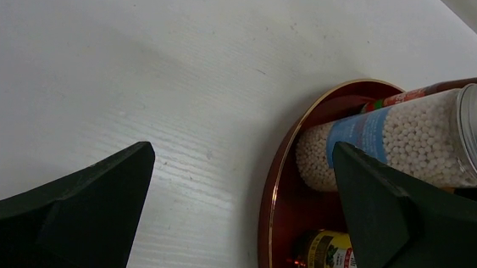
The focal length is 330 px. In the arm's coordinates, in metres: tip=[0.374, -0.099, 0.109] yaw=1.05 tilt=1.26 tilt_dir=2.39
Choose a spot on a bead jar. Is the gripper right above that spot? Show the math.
Bead jar: pixel (463, 137)
Where the gripper would land: (165, 171)
Gap right in the image ~ 0.107 m
Gap up in the image ~ 0.009 m
Image right, in the arm's axes = (cos(yaw), sin(yaw)) = (cos(1.05), sin(1.05)) = (0.498, 0.867)
Image up, in the arm's axes = (-sin(yaw), cos(yaw)) = (-0.867, 0.498)
Move = gap right * image right + gap up * image up = 0.107 * (0.498, 0.867) + 0.009 * (-0.867, 0.498) = (0.045, 0.097) m
New position = tip + move = (0.374, -0.099) + (0.045, 0.097) = (0.419, -0.002) m
Distance to move = sqrt(0.045**2 + 0.097**2) = 0.107 m
Lined up (within 0.02 m)? 0.107 >= 0.02, so no
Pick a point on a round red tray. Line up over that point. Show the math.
Round red tray: pixel (293, 209)
Where the gripper would land: (165, 171)
Gap right in the image ~ 0.108 m
Gap up in the image ~ -0.024 m
Image right, in the arm's axes = (cos(yaw), sin(yaw)) = (cos(1.05), sin(1.05)) = (0.498, 0.867)
Image up, in the arm's axes = (-sin(yaw), cos(yaw)) = (-0.867, 0.498)
Move = gap right * image right + gap up * image up = 0.108 * (0.498, 0.867) + (-0.024) * (-0.867, 0.498) = (0.075, 0.082) m
New position = tip + move = (0.374, -0.099) + (0.075, 0.082) = (0.449, -0.017) m
Distance to move = sqrt(0.075**2 + 0.082**2) = 0.111 m
Lined up to begin with (within 0.02 m)? 0.111 >= 0.02, so no
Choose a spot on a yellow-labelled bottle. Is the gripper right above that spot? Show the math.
Yellow-labelled bottle: pixel (324, 262)
Where the gripper would land: (165, 171)
Gap right in the image ~ 0.107 m
Gap up in the image ~ -0.061 m
Image right, in the arm's axes = (cos(yaw), sin(yaw)) = (cos(1.05), sin(1.05)) = (0.498, 0.867)
Image up, in the arm's axes = (-sin(yaw), cos(yaw)) = (-0.867, 0.498)
Move = gap right * image right + gap up * image up = 0.107 * (0.498, 0.867) + (-0.061) * (-0.867, 0.498) = (0.106, 0.062) m
New position = tip + move = (0.374, -0.099) + (0.106, 0.062) = (0.480, -0.037) m
Distance to move = sqrt(0.106**2 + 0.062**2) = 0.123 m
Lined up (within 0.02 m)? 0.123 >= 0.02, so no
